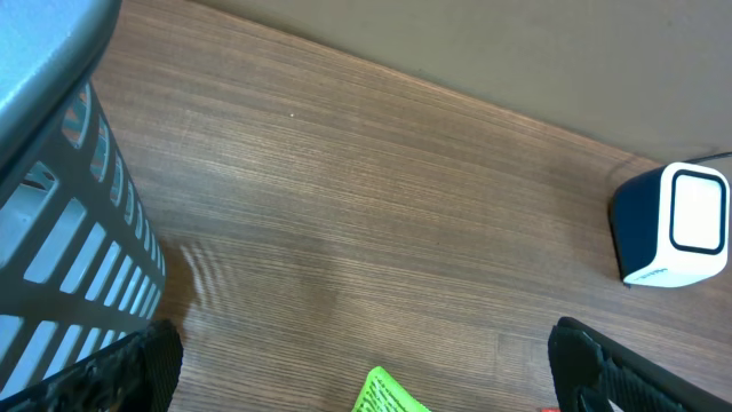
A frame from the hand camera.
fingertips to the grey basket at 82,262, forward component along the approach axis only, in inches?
2.2

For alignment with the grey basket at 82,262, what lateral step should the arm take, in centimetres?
left by 11.7

